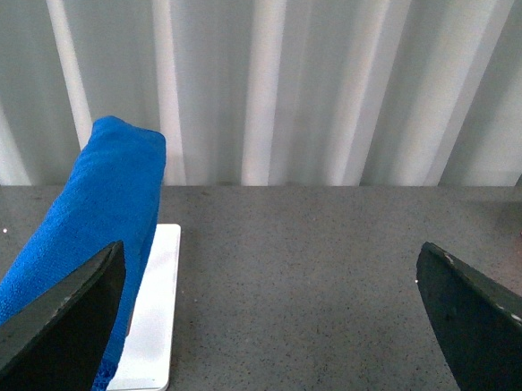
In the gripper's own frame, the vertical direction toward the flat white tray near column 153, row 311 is down.
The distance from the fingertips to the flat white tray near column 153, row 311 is 356 millimetres.
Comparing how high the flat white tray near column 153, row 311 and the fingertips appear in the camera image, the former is lower.
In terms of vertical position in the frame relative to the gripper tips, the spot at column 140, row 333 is further down.
